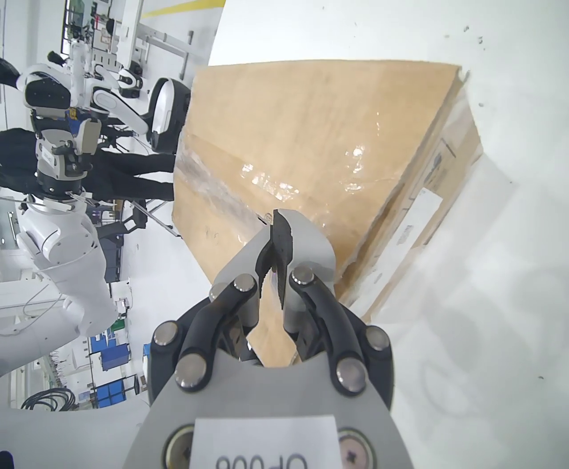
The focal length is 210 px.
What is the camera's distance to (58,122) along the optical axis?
295 mm

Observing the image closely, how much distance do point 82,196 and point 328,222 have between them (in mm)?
427

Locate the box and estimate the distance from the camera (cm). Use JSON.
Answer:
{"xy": [311, 133], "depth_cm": 13.0}

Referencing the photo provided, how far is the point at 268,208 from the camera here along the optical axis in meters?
0.15

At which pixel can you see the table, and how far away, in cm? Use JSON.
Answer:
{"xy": [488, 311], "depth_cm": 18.7}

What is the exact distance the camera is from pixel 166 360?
65 mm

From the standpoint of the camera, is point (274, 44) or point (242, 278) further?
point (274, 44)

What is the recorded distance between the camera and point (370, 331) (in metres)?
0.07

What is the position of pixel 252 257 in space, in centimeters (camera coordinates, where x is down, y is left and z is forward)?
(1.4, 1.1, 9.8)

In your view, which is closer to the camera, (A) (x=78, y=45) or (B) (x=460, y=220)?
(B) (x=460, y=220)

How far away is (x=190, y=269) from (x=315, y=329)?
2.38 meters

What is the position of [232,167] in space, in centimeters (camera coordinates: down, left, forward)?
(-5.6, 4.1, 20.2)

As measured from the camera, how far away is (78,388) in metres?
3.77

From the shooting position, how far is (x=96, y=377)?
13.101 feet

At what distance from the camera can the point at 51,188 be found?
301mm

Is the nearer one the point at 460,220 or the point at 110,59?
the point at 460,220

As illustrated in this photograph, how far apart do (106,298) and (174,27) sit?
327.2 cm

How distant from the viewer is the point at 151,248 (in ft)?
10.69

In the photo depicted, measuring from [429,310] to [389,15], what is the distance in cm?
35.3
